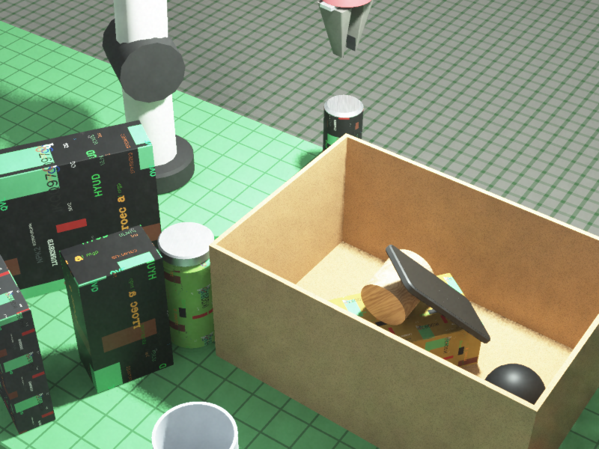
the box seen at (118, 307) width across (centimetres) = 10.8
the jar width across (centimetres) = 5.0
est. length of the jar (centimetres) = 15.1
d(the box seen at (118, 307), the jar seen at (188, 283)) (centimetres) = 8.4
